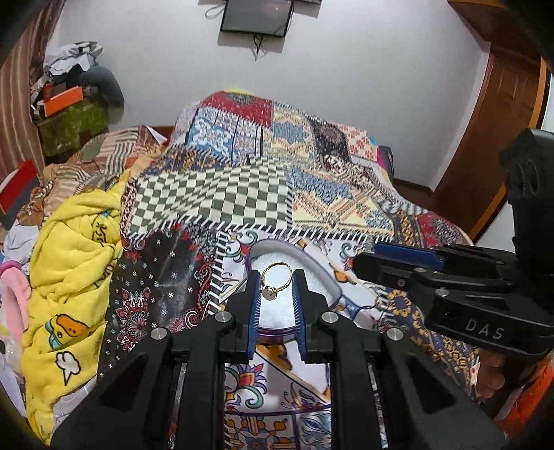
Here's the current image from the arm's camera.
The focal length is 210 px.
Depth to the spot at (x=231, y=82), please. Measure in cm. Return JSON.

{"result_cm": 114.3}

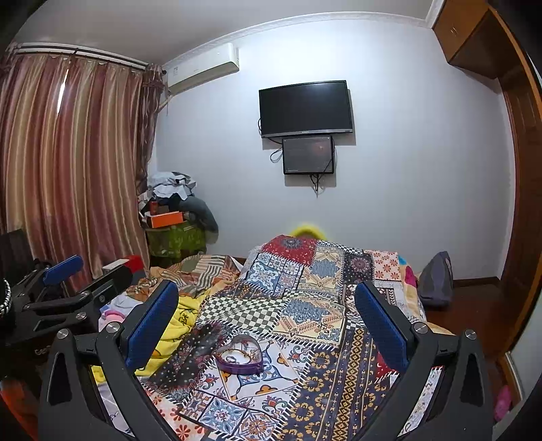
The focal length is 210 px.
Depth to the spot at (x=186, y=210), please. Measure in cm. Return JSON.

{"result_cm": 174.4}

